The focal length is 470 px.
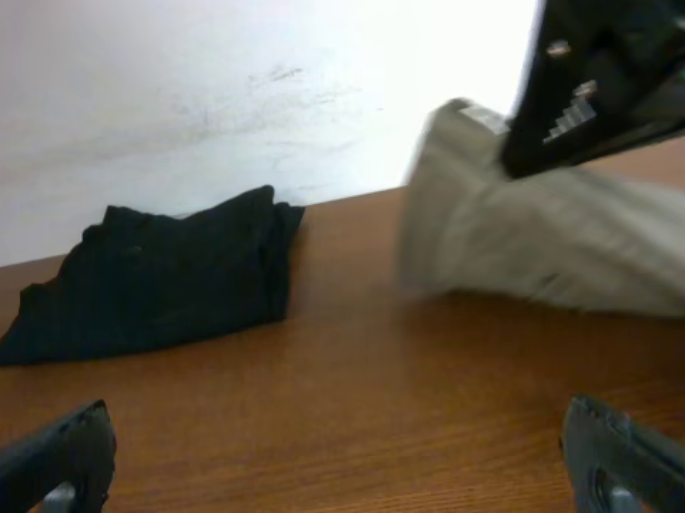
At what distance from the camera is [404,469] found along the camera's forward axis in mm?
274

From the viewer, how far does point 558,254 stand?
0.312 meters

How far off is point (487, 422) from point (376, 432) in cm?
7.1

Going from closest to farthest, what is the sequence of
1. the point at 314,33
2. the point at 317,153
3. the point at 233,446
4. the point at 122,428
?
the point at 233,446
the point at 122,428
the point at 314,33
the point at 317,153

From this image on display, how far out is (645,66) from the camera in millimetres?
130

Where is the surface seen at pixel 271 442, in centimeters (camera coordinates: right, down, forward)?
(-4.7, 12.5, 30.9)

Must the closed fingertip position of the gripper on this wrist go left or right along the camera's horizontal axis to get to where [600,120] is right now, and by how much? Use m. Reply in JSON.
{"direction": "right", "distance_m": 0.093}

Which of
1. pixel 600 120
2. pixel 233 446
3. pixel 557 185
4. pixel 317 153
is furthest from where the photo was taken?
pixel 317 153

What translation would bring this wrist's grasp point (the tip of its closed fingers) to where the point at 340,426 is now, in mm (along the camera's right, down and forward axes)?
(0, 80, 215)

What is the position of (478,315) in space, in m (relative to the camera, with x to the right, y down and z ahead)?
(0.111, 0.048, 0.379)

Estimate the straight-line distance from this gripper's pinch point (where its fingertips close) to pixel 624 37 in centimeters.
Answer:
13.3

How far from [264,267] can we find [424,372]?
0.201 meters

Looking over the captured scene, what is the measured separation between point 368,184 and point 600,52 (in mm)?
483

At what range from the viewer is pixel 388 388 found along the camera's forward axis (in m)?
0.331

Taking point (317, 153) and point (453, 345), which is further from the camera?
point (317, 153)

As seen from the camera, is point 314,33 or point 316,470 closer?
point 316,470

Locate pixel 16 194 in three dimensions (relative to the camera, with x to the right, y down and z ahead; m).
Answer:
(-0.438, -0.084, 0.616)

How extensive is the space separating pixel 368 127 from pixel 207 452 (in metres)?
0.426

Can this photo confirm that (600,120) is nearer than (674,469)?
No

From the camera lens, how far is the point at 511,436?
278 mm

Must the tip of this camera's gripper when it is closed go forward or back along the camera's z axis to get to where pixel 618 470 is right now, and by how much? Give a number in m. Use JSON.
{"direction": "back", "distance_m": 0.019}

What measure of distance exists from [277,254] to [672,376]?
0.352 m

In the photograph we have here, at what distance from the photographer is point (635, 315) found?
34.2 cm

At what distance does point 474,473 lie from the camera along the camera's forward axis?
0.861ft

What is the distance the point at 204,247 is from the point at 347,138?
22.8cm

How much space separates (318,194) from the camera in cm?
63.5

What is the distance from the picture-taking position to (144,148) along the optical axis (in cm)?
59.3
